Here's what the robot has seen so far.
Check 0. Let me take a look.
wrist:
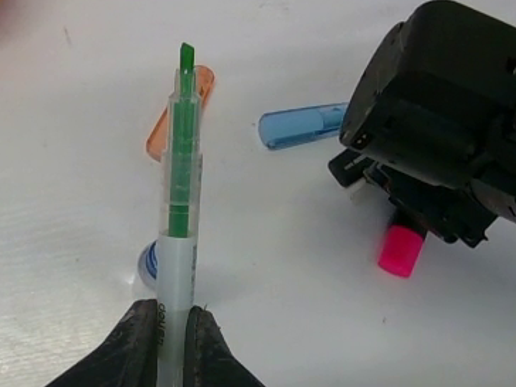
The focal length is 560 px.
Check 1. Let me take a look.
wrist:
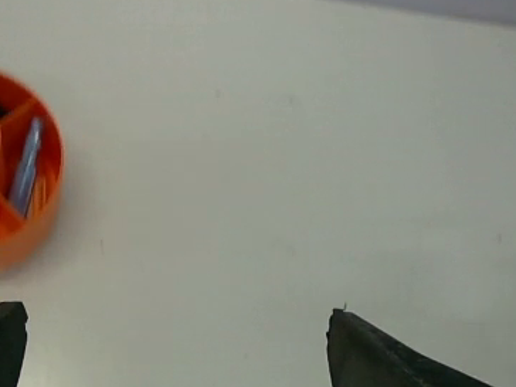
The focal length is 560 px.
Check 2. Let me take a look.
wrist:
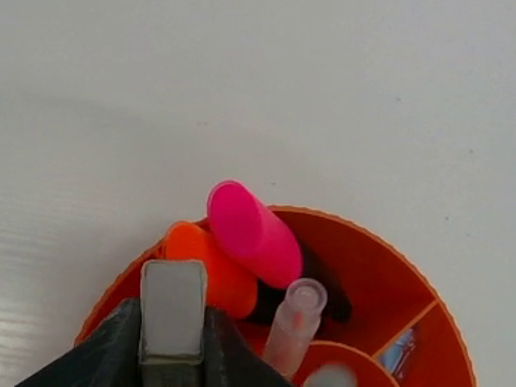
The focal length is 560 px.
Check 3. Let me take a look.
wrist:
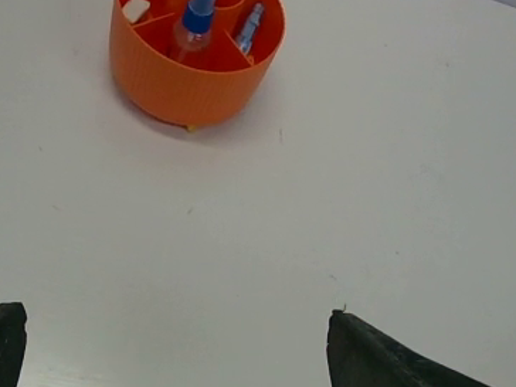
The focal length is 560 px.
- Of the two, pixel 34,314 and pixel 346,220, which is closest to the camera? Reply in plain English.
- Pretty sure it's pixel 34,314.
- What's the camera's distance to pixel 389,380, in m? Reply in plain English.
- Around 0.101 metres.
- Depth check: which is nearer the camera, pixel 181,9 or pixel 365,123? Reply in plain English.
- That would be pixel 181,9.
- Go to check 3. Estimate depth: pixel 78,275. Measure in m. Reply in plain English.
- Around 0.431 metres.
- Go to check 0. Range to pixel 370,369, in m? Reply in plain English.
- It's roughly 0.402 metres from the lens.
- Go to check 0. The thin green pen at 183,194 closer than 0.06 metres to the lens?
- No
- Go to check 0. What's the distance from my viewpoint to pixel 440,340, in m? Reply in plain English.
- 0.422 metres, roughly.
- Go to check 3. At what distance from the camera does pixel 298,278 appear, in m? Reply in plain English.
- Roughly 0.499 metres.
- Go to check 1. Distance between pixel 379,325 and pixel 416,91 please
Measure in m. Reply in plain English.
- About 0.293 metres apart.
